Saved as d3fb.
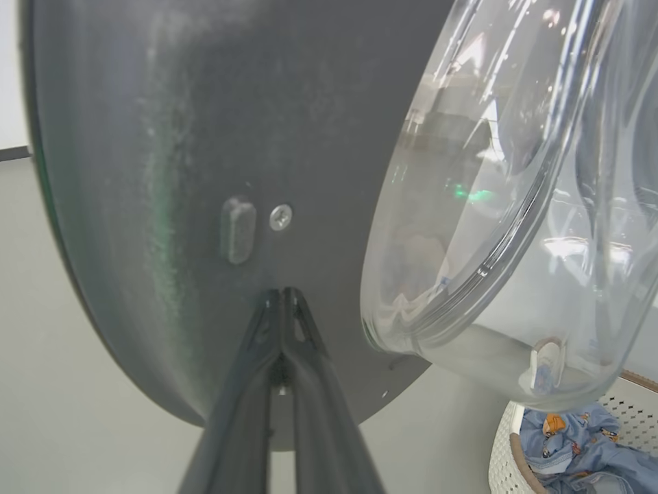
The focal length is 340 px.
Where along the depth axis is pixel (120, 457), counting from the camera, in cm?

It's about 44.7 centimetres away.

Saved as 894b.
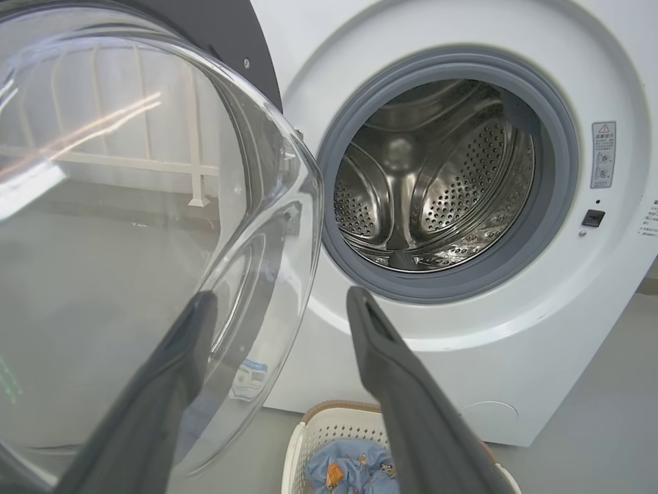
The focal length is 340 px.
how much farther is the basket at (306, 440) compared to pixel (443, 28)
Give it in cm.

The basket at (306, 440) sits 14.4 centimetres further back.

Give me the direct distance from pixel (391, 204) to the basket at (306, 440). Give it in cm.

The distance is about 48.7 centimetres.

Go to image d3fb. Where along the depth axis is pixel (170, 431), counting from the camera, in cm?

It's about 47.8 centimetres away.

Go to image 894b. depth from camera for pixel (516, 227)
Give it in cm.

Around 47.3 centimetres.

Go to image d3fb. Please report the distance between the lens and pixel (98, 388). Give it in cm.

Looks like 51.5 centimetres.

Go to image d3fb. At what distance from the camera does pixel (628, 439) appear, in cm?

I'd say 48.5 centimetres.

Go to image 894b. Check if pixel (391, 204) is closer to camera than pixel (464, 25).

No.

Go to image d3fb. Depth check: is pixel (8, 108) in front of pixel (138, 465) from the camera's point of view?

No.

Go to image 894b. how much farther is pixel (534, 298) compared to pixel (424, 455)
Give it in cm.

Around 42.5 centimetres, I think.

